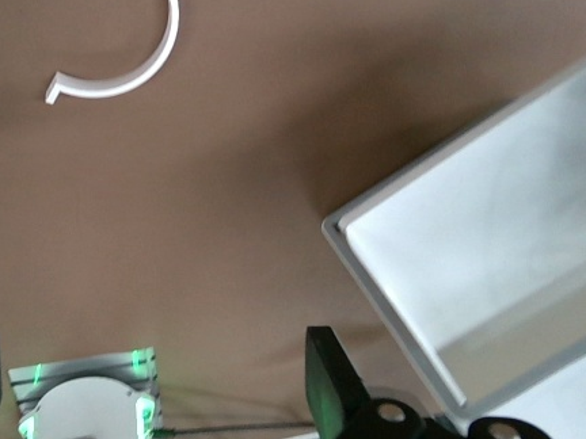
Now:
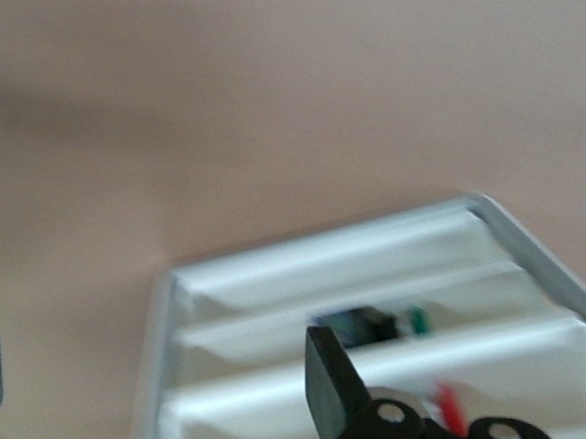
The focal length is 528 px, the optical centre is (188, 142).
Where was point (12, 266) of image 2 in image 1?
[207, 257]
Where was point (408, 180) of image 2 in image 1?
[468, 103]
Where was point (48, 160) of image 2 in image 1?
[221, 174]
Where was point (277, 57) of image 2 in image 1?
[367, 52]
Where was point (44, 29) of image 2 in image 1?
[205, 85]
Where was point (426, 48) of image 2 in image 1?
[462, 13]
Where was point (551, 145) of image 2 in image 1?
[554, 49]
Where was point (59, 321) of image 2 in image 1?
[246, 284]
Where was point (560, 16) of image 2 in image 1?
out of view
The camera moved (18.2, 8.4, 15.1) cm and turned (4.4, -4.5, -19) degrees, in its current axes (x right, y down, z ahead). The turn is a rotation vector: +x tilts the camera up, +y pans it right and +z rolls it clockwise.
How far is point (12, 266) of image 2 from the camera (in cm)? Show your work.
In image 1: (207, 257)
Lens distortion: small
Corrected for the turn = (207, 257) rotated by (-4.4, 4.5, 19) degrees = (203, 307)
Shift in x = 203 − 12 = 191 px
Pixels from centre = 203 − 188 = 15 px
Depth = (focal length × move right − pixels from centre × move ahead) / shift = (528 × 18.2 − 15 × 15.1) / 191 = (9609.6 − 226.5) / 191 = 9383.1 / 191 = 49.1 cm
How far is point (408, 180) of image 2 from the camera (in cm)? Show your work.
In image 1: (468, 103)
Lens distortion: small
Corrected for the turn = (468, 103) rotated by (-4.4, 4.5, 19) degrees = (515, 247)
Shift in x = 515 − 408 = 107 px
Pixels from centre = 515 − 188 = 327 px
Depth = (focal length × move right − pixels from centre × move ahead) / shift = (528 × 18.2 − 327 × 15.1) / 107 = (9609.6 − 4937.7) / 107 = 4671.9 / 107 = 43.7 cm
